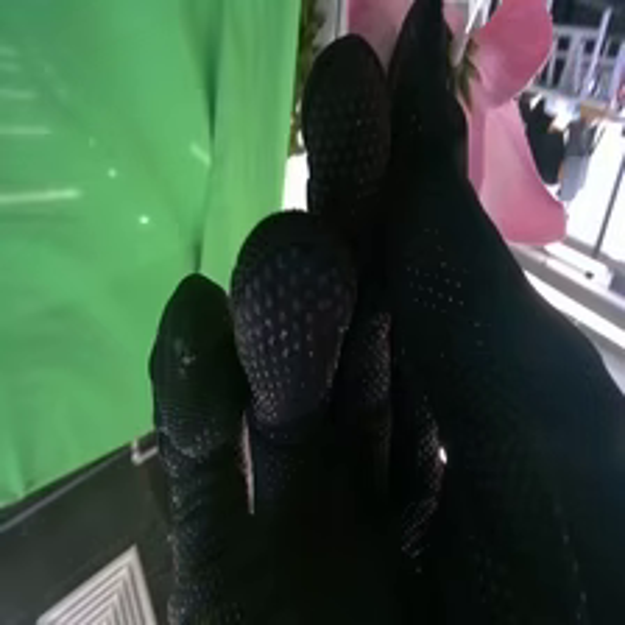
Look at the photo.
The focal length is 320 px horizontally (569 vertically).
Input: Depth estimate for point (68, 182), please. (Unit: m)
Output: 0.942 m
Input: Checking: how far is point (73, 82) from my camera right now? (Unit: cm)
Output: 87.9 cm
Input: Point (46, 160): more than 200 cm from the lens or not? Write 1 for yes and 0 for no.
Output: 0
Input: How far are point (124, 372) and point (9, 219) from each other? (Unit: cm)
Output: 45.4 cm
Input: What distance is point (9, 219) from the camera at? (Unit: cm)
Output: 88.6 cm
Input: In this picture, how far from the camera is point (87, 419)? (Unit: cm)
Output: 118.2 cm
